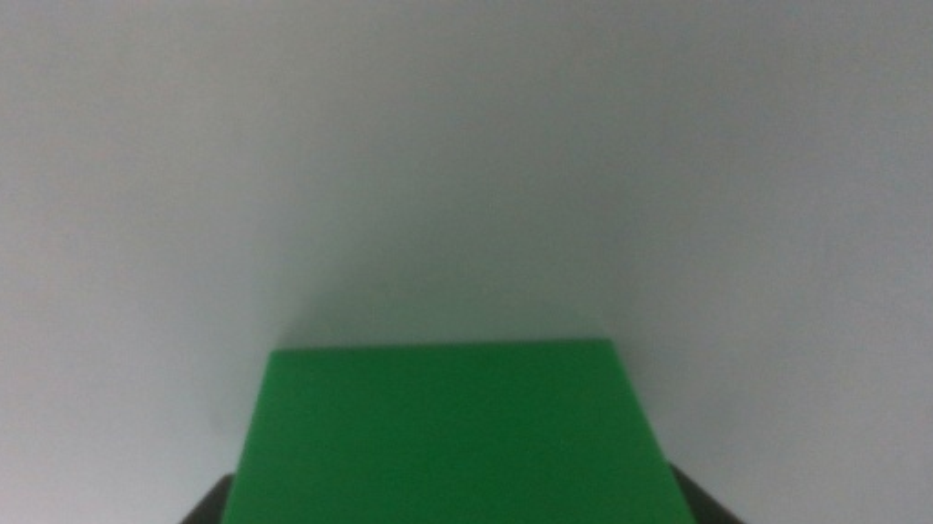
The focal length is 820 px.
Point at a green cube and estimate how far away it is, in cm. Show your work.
Location: (457, 521)
Opposite edges: (230, 498), (680, 498)
Size in pixels = 680 - 230 = 450 px
True size ≈ 5.3 cm
Distance = focal length · true size / size in pixels = 820 · 5.3 / 450 = 9.7 cm
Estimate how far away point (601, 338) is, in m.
0.123
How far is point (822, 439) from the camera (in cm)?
13.0
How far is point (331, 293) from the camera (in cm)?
11.9
